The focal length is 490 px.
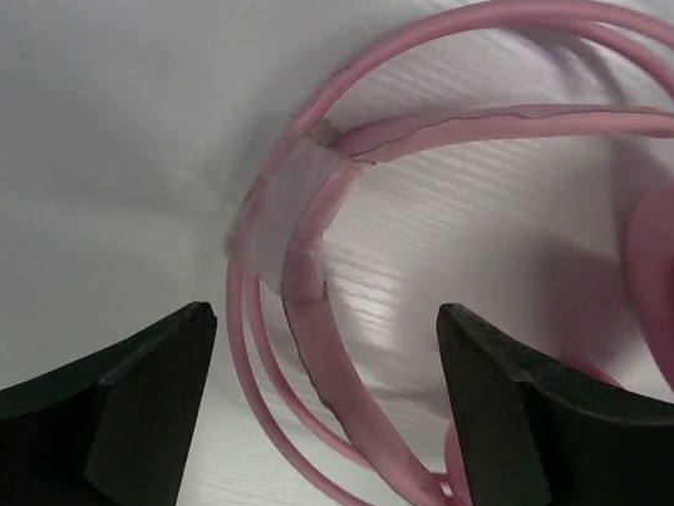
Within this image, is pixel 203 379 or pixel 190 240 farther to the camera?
pixel 190 240

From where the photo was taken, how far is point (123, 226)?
0.174 m

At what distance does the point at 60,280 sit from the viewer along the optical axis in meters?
0.180

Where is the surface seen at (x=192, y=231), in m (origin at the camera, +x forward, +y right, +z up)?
(0.177, -0.052, 0.008)

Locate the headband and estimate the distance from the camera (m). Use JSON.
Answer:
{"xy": [314, 276], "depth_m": 0.139}

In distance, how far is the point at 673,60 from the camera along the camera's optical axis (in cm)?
17.0

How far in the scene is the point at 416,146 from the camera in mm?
157

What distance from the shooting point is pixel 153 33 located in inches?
5.90

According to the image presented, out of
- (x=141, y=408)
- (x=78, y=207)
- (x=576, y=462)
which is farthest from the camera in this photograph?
(x=78, y=207)

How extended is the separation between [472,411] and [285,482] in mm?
154

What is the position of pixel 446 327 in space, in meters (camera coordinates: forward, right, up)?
(0.142, 0.032, -0.021)

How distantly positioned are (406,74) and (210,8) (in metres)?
0.065

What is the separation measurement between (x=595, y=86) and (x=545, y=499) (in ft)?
0.493

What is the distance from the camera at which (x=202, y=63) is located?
15.5cm

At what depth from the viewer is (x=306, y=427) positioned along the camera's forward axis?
0.706ft

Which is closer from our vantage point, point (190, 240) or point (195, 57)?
point (195, 57)

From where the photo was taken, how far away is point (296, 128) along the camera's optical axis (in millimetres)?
164

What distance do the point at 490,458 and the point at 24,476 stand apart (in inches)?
3.18
